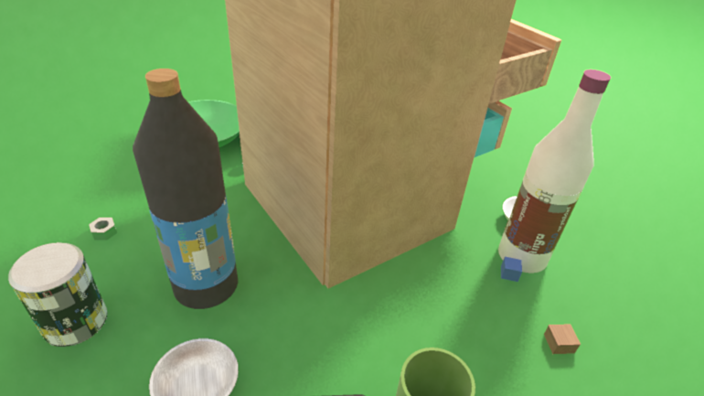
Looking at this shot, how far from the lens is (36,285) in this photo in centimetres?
50.0

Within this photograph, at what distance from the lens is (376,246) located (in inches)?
26.34

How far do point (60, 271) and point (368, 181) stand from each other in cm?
36.2

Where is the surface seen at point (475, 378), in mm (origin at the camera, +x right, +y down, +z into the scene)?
(150, 218, 567)

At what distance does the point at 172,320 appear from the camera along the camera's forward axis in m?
0.605

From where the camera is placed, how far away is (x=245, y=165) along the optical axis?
2.601 feet

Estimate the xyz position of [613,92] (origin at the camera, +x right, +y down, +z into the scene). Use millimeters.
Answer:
(677, -272, 1213)

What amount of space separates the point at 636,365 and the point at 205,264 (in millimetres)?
556

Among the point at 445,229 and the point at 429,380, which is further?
the point at 445,229

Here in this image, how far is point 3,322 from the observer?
1.932 ft

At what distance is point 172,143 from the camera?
470 mm

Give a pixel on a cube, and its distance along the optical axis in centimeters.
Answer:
(511, 269), 67.7 centimeters

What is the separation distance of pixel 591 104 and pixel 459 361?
337mm

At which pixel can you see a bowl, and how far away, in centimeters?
(193, 378), 54.2 centimeters

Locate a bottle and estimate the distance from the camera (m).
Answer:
(554, 179), 0.600 m

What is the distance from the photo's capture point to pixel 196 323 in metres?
0.604

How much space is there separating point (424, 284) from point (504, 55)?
0.392 metres

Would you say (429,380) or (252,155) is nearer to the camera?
(429,380)

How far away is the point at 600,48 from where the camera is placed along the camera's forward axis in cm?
145.4

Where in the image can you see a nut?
(102, 229)
